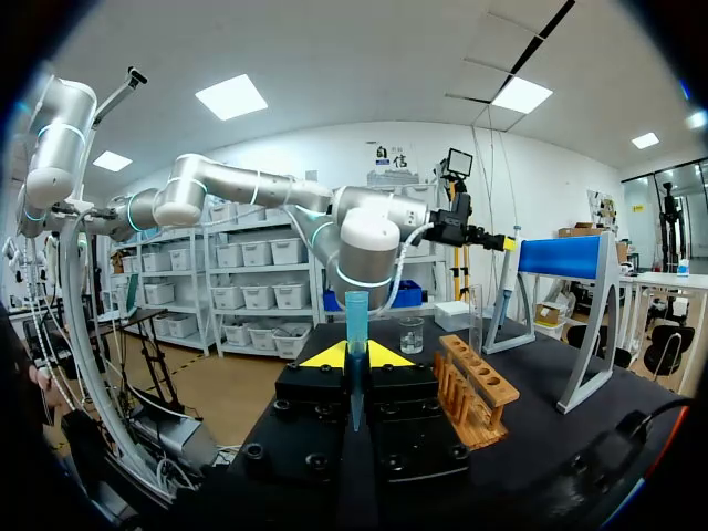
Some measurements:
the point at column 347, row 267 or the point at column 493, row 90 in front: The point at column 347, row 267
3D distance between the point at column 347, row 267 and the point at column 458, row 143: 2.92 m
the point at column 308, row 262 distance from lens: 2.14 m
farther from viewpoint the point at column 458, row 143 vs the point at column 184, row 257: The point at column 458, row 143
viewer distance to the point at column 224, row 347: 2.07 m
